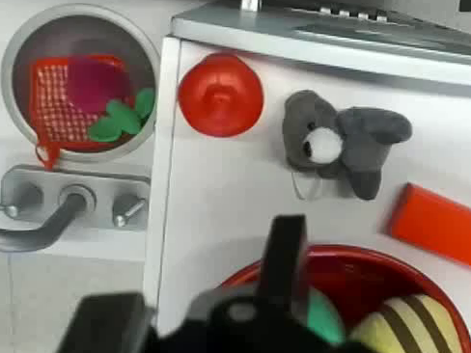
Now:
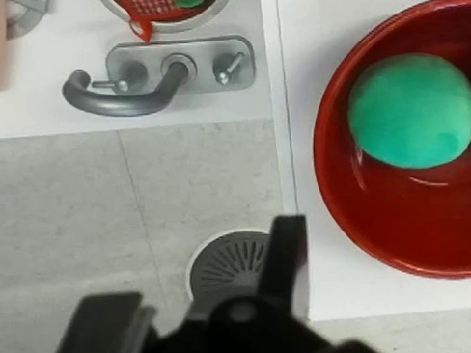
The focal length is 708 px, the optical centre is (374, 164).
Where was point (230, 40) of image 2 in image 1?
[137, 181]
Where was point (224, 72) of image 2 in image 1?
[122, 215]
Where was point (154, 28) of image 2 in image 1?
[61, 155]
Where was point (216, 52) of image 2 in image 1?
[119, 191]
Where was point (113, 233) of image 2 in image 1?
out of view
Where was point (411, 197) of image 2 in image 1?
out of view
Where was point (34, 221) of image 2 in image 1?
out of view
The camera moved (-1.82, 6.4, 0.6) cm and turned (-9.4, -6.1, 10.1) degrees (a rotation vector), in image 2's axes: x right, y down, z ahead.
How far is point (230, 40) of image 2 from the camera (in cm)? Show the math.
In image 1: (137, 181)
Lens distortion: small
Without the rotation = (137, 181) rotated by (9.4, 6.1, -10.1) degrees = (213, 100)
Disparity in y = 100 − 40 = 60 px
Pixels from centre = 100 − 164 = -64 px
Depth = (focal length × move down − pixels from centre × move ahead) ÷ disparity = (708 × 6.4 − (-64) × 0.6) ÷ 60 = (4531.2 − (-38.4)) ÷ 60 = 4569.6 ÷ 60 = 76.2 cm
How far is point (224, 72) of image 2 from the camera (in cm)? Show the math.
In image 1: (122, 215)
Lens distortion: small
Without the rotation = (122, 215) rotated by (9.4, 6.1, -10.1) degrees = (207, 135)
Disparity in y = 135 − 72 = 63 px
Pixels from centre = 135 − 164 = -29 px
Depth = (focal length × move down − pixels from centre × move ahead) ÷ disparity = (708 × 6.4 − (-29) × 0.6) ÷ 63 = (4531.2 − (-17.4)) ÷ 63 = 4548.6 ÷ 63 = 72.2 cm
